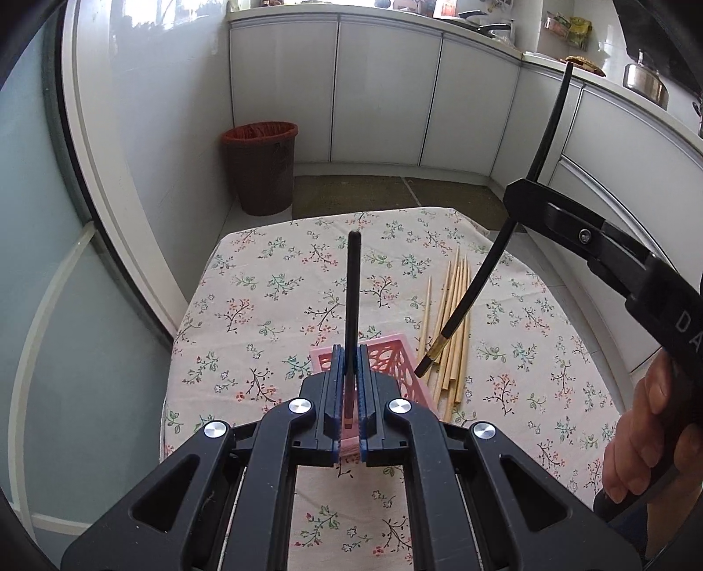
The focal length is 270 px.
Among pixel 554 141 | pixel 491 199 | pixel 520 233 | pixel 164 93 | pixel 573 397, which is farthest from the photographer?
pixel 491 199

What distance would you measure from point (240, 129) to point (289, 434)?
1.04m

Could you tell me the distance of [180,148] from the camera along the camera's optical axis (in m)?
0.50

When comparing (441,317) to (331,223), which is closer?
(441,317)

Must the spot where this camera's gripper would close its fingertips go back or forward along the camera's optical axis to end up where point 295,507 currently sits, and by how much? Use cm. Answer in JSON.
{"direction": "forward", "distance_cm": 5.9}

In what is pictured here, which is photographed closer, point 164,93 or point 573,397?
point 573,397

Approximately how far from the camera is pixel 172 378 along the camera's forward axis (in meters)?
0.26

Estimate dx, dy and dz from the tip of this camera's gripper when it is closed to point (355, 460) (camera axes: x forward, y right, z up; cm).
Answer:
(9.7, 0.4, -13.4)

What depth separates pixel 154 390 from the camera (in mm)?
261

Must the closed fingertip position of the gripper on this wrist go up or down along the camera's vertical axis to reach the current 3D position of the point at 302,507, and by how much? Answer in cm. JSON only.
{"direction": "down", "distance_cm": 17.2}

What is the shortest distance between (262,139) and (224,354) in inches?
26.02

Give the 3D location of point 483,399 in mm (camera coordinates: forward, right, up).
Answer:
(276, 155, -132)

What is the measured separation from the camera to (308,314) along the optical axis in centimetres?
34.4

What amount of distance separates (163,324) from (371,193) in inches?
37.01

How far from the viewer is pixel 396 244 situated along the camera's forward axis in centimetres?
43.6

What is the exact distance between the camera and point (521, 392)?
0.920 ft

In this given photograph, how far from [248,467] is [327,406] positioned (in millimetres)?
36

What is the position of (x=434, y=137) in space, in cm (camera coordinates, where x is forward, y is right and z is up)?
(101.4, 35.9, 65.6)

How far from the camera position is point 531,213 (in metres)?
0.09

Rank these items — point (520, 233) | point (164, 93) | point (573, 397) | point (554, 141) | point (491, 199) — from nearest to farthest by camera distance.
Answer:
point (573, 397) → point (164, 93) → point (554, 141) → point (520, 233) → point (491, 199)

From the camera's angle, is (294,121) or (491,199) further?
(491,199)

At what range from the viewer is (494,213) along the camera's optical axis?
107.2cm

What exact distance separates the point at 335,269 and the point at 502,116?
1168 mm

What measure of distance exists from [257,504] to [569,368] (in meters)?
0.44

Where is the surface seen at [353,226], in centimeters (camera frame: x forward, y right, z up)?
(45.6, 0.3, 10.5)

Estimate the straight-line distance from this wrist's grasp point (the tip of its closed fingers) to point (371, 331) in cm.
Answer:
20.5

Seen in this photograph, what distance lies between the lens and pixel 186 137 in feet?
1.70
